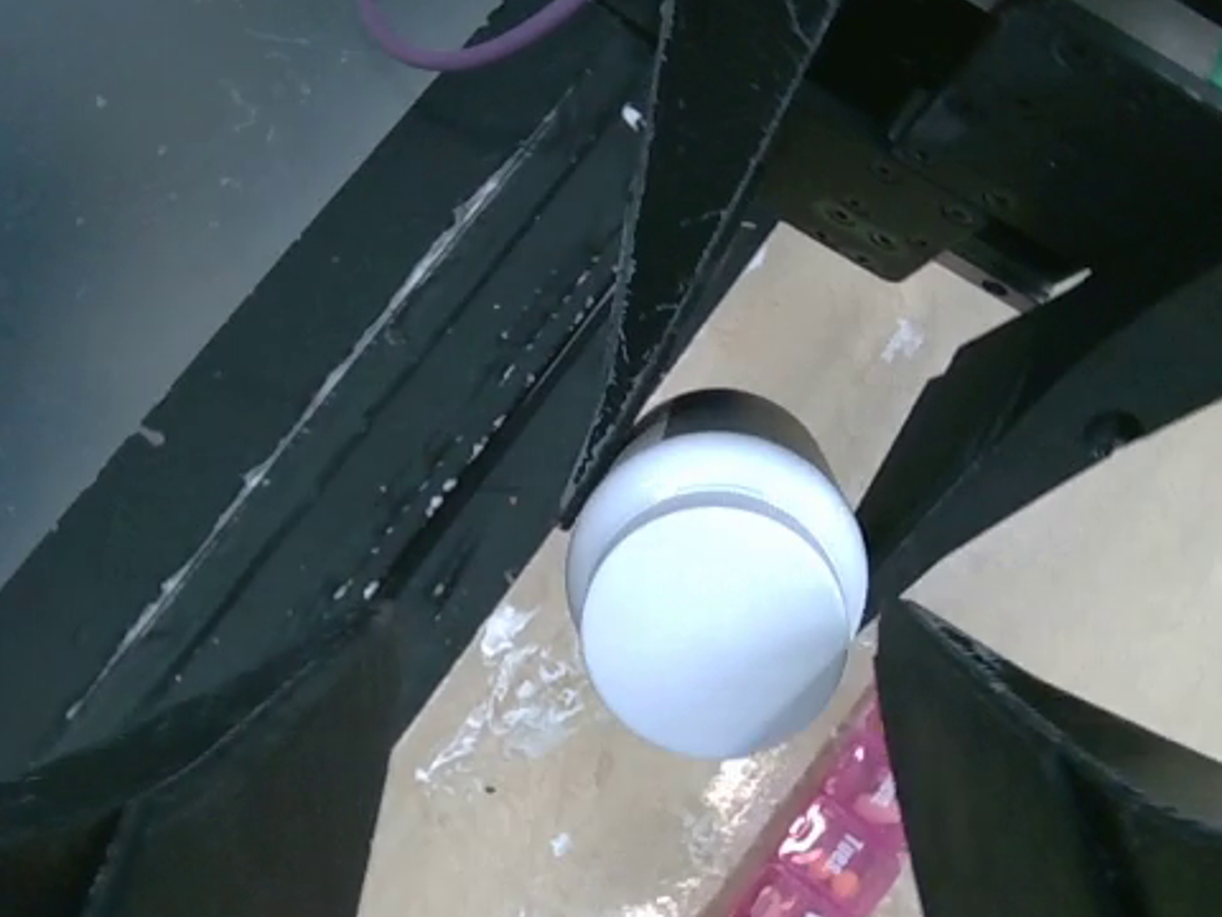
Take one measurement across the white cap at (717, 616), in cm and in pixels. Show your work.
Actual size: about 5.0 cm
Endpoints: (717, 431), (717, 755)
Size in the image = 755 - 431 = 324 px
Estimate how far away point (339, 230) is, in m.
0.397
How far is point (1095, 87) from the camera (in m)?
0.125
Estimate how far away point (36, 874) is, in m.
0.061
